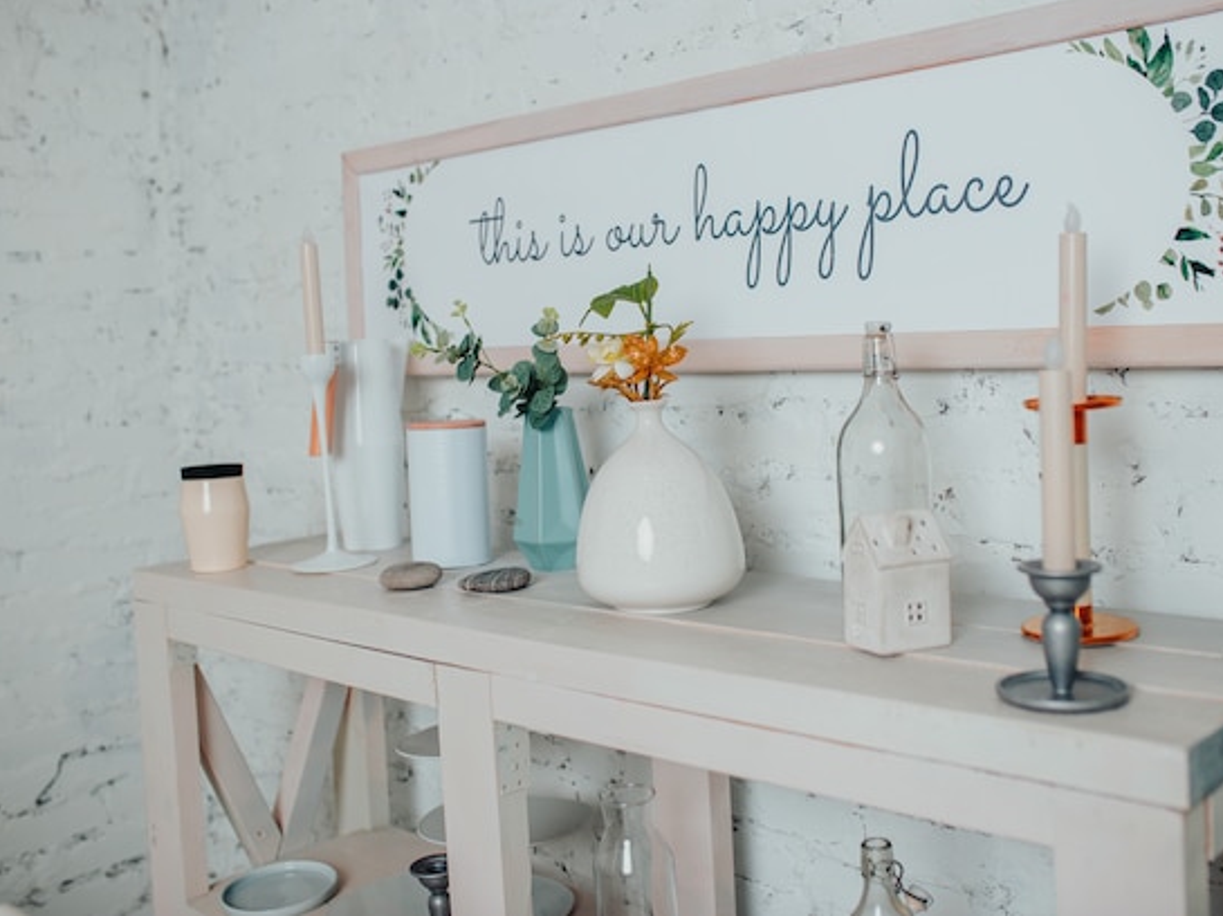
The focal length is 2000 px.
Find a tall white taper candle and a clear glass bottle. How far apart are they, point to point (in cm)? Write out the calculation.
Tall white taper candle: at (1076, 367), depth ≈ 149.5 cm
Clear glass bottle: at (880, 441), depth ≈ 162.8 cm
Difference across the image ≈ 14.1 cm
Depth difference = 162.8 - 149.5 = 13.3 cm
Straight-line distance = √(difference across the image² + depth difference²) = √(14.1² + 13.3²) = 19.4 cm
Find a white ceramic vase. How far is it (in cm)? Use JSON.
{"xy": [658, 526], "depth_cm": 165.6}
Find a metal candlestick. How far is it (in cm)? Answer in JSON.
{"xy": [1084, 607], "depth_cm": 150.3}
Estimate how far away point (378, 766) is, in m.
2.327
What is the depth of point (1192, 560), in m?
1.619
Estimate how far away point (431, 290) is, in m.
2.180
